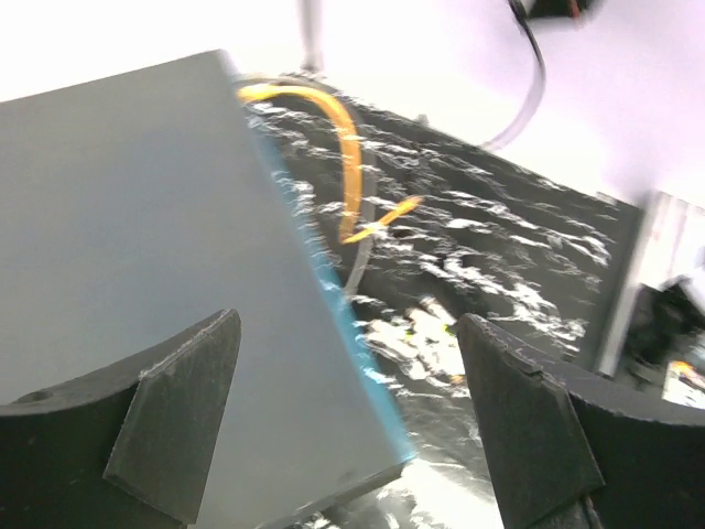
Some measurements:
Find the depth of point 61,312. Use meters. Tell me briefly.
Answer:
Point 61,312 is at a depth of 0.279 metres.
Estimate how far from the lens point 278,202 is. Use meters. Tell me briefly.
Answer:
The estimated depth of point 278,202 from the camera is 0.325 metres.
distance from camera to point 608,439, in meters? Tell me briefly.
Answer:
Point 608,439 lies at roughly 0.063 metres from the camera.
